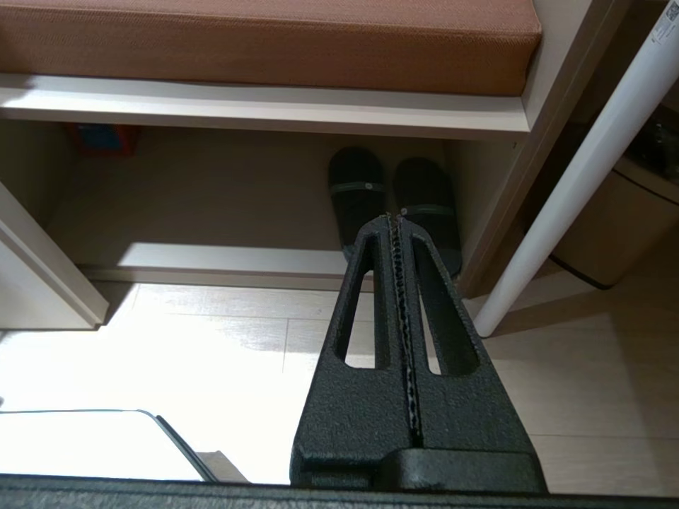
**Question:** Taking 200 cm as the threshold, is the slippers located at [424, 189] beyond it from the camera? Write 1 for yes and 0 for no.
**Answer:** 0

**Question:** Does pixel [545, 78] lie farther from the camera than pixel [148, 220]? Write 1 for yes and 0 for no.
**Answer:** 0

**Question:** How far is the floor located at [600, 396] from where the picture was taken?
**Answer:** Somewhere near 79.4 cm.

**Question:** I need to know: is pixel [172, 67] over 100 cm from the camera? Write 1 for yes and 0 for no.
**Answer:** 0

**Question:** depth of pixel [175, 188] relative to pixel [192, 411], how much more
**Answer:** The gap is 15.2 cm.

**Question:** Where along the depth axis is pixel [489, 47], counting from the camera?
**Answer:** Somewhere near 50.1 cm.

